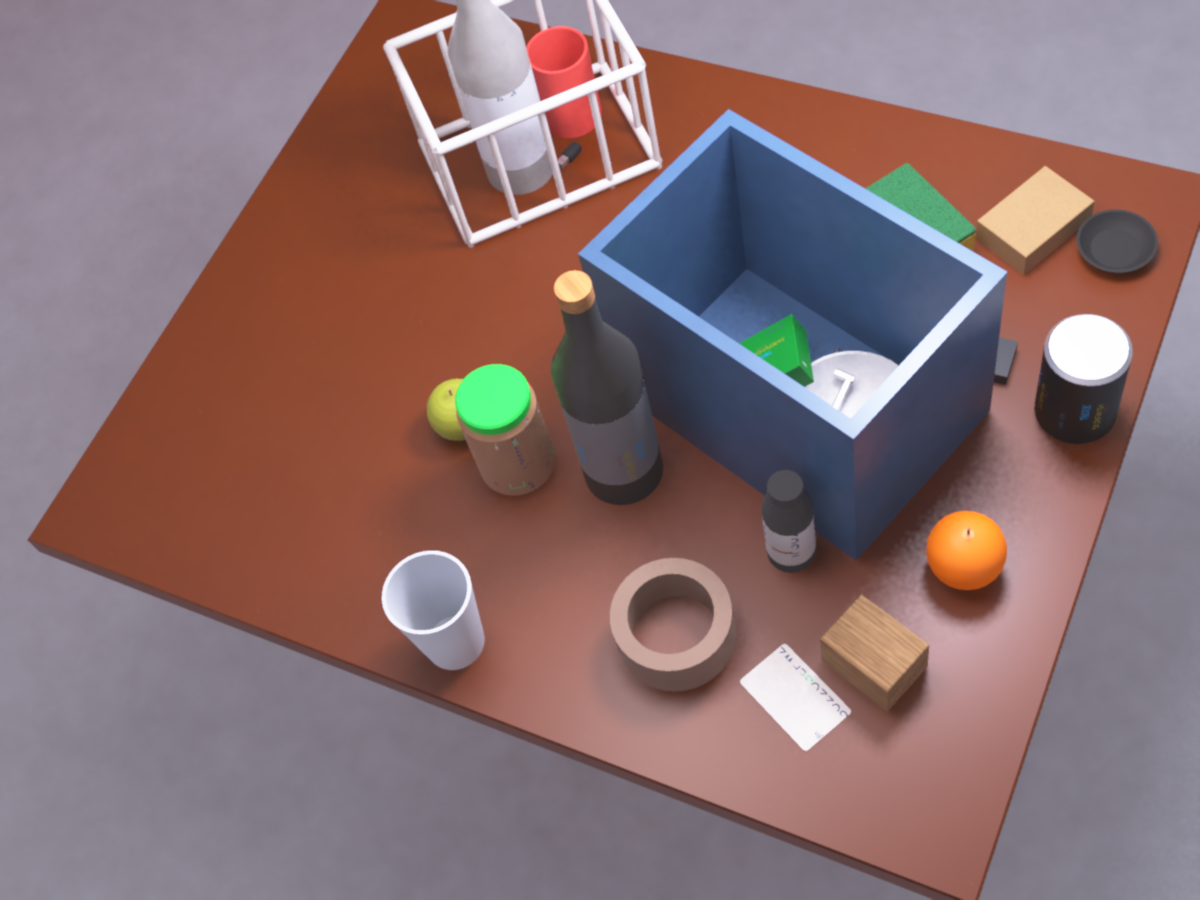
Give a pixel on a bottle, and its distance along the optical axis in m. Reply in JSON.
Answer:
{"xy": [604, 399], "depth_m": 1.340}

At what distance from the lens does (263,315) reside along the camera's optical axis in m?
1.676

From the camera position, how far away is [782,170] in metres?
1.417

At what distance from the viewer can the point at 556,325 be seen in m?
1.614

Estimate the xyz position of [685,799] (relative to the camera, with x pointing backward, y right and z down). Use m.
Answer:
(-1.368, 0.073, 0.300)

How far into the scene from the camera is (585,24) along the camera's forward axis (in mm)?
2811

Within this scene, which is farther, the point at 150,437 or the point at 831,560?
the point at 150,437

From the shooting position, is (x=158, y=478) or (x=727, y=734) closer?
(x=727, y=734)

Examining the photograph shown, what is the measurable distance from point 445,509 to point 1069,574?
57.7 cm

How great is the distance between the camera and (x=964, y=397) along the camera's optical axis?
4.623 feet

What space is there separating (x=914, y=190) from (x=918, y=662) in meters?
0.499

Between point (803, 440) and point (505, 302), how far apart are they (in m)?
0.437

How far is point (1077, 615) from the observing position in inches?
84.15

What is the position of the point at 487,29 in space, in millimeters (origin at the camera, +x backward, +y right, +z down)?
(-1523, -107, -401)

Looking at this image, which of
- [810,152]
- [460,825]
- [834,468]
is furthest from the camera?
[460,825]

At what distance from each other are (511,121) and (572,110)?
0.162 metres

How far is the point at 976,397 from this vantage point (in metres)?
1.437

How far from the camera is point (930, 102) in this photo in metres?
2.610
